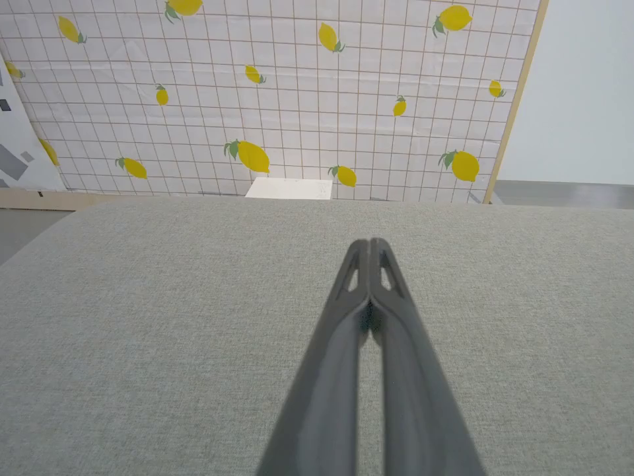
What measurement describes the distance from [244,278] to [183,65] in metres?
0.713

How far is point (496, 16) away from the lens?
649 mm

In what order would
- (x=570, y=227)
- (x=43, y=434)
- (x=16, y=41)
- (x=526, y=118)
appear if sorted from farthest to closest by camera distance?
(x=526, y=118) > (x=16, y=41) > (x=570, y=227) > (x=43, y=434)

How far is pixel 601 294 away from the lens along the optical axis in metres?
0.254

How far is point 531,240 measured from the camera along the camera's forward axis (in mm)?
324

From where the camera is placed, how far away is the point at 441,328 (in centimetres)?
23.7

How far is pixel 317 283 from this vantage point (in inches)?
11.15

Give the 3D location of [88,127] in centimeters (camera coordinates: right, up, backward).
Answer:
(-61.4, 30.0, -91.5)

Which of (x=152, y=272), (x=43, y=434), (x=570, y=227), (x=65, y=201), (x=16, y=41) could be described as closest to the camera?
(x=43, y=434)

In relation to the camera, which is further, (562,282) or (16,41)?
(16,41)

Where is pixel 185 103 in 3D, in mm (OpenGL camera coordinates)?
(-334, 344, -846)

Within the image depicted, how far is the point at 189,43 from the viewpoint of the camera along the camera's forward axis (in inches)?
29.70

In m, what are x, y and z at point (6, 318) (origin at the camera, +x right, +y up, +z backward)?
(-0.249, -0.065, -0.279)

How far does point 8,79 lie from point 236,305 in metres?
1.024

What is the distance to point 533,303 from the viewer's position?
0.818ft

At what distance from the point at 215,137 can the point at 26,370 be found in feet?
2.479

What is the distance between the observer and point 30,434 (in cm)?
19.9

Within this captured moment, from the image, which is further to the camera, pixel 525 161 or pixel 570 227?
pixel 525 161

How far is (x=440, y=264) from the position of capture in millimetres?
296

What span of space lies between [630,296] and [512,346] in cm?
14.2

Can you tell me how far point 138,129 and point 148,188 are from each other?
18.5cm

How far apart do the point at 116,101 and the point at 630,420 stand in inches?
42.87

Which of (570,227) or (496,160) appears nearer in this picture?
(570,227)
